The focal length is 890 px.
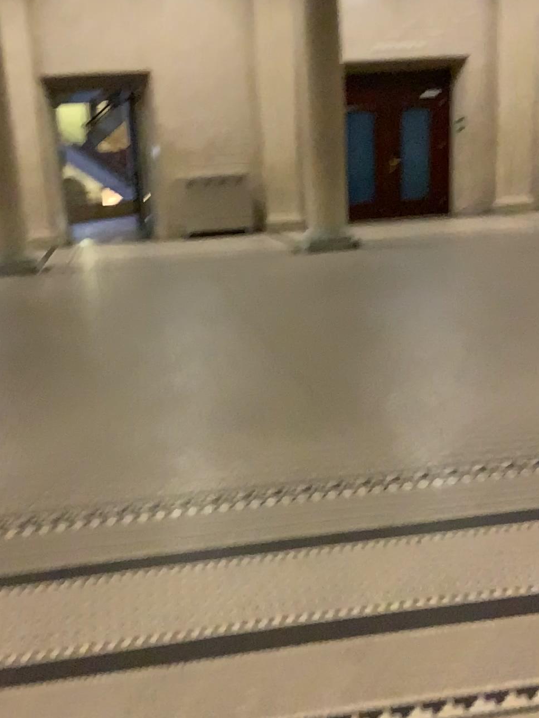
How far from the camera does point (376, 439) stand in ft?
14.1

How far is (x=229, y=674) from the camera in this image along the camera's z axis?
233 cm

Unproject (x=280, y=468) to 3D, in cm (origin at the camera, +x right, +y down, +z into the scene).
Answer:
(5, 49, 394)

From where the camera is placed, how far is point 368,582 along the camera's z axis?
2817mm

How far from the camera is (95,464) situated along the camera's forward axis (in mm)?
4001

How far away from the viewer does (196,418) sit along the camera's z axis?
4.64 metres

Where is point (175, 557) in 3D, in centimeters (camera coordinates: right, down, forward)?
(-33, 69, 308)

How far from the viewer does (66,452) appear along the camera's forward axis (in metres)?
4.15

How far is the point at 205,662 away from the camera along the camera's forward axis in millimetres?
2407

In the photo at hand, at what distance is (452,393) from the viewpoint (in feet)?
15.8

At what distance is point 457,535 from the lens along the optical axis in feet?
10.2

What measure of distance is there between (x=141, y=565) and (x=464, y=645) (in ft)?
3.84

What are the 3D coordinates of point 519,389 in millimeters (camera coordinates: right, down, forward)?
(1340, 165, 4788)
